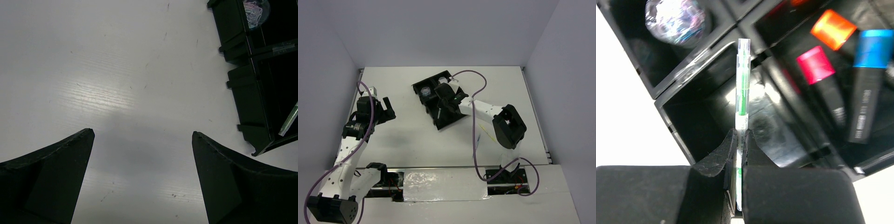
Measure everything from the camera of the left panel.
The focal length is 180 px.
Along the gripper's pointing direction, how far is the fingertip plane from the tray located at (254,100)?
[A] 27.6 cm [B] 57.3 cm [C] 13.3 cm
[C] 13.3 cm
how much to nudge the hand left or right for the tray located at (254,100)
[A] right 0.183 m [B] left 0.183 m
[A] right 0.183 m
